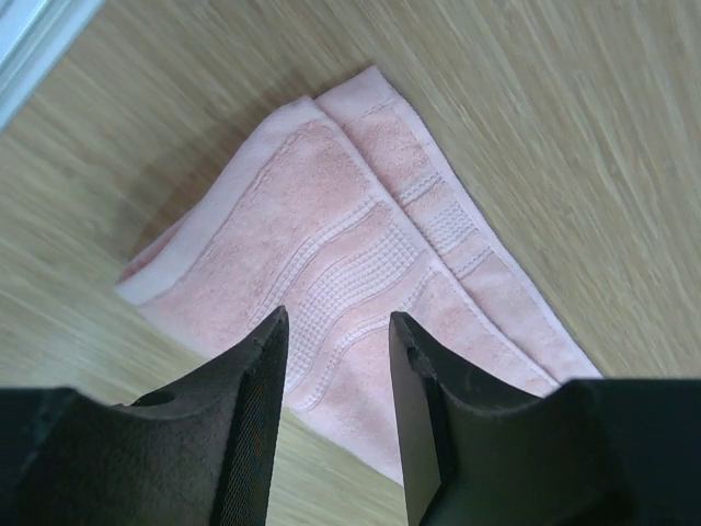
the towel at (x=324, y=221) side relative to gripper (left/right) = Left
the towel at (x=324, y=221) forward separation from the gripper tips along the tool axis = 0.090 m
